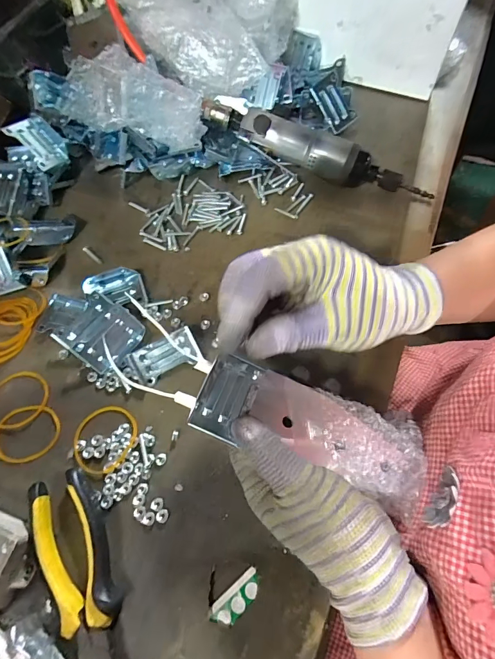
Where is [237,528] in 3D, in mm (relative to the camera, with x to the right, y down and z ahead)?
(-8, 151, 278)

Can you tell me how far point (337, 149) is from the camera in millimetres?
381

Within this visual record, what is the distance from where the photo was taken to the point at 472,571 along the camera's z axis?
0.616 ft

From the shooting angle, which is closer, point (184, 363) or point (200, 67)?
point (184, 363)

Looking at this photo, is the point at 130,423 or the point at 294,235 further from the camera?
the point at 294,235

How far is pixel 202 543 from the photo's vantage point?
27.7cm

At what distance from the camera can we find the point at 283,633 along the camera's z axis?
245 millimetres

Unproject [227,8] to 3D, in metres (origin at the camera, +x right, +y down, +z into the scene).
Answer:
(-0.020, -0.323, 0.368)

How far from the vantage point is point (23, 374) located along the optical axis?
343 millimetres

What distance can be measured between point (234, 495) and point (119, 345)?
0.17 metres

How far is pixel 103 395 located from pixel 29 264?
164mm

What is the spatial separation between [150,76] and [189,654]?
1.544 feet

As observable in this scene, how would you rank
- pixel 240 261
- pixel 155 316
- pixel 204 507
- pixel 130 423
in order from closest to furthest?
pixel 240 261 → pixel 204 507 → pixel 130 423 → pixel 155 316

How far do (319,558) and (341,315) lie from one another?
0.14m

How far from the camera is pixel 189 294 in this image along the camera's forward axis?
1.201 ft

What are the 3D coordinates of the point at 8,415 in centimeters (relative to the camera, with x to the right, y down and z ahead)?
(-21.3, 7.6, 32.6)

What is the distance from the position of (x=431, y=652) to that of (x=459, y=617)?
0.03m

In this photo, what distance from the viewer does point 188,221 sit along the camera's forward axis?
0.40 metres

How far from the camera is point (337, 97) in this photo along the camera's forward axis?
427mm

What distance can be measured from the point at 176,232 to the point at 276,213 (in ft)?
0.36

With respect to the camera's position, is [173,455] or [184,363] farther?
[184,363]

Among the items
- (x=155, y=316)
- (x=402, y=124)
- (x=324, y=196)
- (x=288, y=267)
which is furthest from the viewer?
(x=402, y=124)

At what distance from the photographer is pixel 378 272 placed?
239 millimetres
